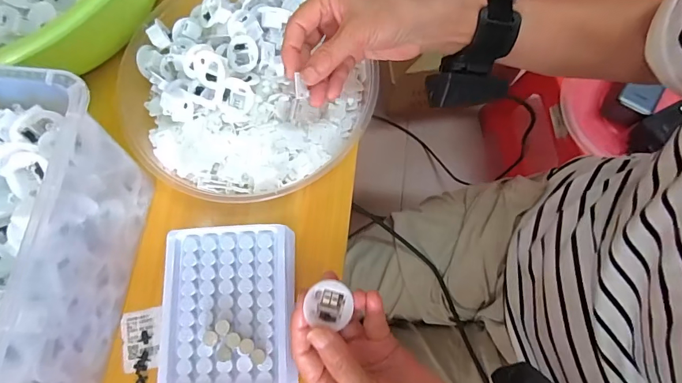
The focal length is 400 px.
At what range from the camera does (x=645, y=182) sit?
0.266 meters

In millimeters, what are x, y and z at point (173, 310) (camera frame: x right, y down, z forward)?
(-134, 95, 317)

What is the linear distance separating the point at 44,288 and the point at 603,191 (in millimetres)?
443

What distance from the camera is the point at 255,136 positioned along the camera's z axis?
14.02 inches

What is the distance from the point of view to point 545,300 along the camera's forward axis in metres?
0.363

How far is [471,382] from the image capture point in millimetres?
415

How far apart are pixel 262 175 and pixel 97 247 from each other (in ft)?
0.452

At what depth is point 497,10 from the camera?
303mm

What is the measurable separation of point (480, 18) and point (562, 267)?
8.79 inches

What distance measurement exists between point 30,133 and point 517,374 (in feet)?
1.211

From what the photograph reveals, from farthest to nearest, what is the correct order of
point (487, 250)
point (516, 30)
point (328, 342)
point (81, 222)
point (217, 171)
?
point (487, 250)
point (217, 171)
point (516, 30)
point (81, 222)
point (328, 342)

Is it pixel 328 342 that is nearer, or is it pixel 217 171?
pixel 328 342

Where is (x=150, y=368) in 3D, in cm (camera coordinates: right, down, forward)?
(-16.1, 15.0, 33.5)

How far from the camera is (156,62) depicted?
38.1 cm

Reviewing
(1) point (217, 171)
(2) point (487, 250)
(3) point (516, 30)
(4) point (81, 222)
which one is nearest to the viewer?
(4) point (81, 222)

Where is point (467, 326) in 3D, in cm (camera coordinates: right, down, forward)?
(14.8, 15.9, 46.6)

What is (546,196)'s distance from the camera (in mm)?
399

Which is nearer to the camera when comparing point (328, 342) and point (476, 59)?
point (328, 342)

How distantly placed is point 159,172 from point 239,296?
0.424 ft

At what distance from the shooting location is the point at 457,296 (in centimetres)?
44.7

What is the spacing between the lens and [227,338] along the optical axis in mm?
304

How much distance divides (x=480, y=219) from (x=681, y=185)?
0.681 feet
